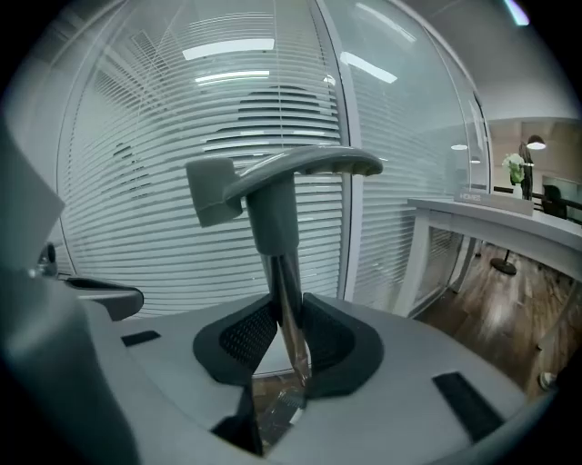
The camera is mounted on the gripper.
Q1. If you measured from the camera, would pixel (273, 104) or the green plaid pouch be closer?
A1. I can't see the green plaid pouch here.

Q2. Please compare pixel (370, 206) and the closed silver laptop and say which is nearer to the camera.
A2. This photo doesn't show any closed silver laptop.

